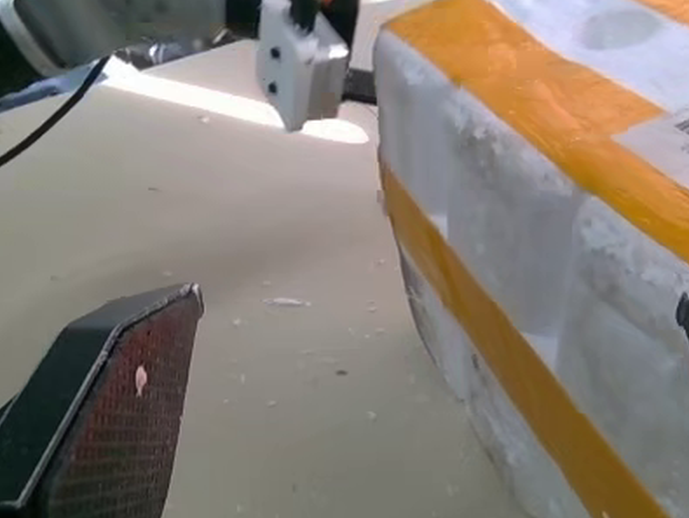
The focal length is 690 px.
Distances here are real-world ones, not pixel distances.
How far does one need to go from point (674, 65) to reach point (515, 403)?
0.140 metres

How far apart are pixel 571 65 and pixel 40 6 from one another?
0.897ft

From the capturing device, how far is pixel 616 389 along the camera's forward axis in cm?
19.4

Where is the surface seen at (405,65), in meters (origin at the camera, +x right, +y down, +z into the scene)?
(0.025, -0.079, 0.283)

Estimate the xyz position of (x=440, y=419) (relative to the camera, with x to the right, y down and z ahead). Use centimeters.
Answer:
(5.3, 8.9, 38.0)

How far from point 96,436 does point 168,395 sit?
21 millimetres

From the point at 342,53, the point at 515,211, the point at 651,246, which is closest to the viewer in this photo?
the point at 651,246

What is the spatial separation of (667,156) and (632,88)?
4.3cm

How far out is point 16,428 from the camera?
6.2 cm

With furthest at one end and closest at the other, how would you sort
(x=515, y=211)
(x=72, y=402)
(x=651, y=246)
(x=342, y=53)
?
(x=342, y=53), (x=515, y=211), (x=651, y=246), (x=72, y=402)

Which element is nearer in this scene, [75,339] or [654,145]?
[75,339]

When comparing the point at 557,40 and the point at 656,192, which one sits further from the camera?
the point at 557,40

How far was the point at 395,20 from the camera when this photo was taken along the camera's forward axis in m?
0.306

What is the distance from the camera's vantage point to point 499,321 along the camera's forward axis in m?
0.268

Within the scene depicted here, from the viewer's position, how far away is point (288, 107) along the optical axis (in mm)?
332

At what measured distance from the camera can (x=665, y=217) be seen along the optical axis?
173 millimetres

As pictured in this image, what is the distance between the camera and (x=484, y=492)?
0.342m

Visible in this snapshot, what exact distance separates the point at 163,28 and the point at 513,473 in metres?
0.289

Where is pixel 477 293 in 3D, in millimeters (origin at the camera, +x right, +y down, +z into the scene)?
(54, 14, 281)

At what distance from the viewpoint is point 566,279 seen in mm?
206

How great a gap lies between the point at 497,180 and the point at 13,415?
0.190m

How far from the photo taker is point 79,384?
67 millimetres
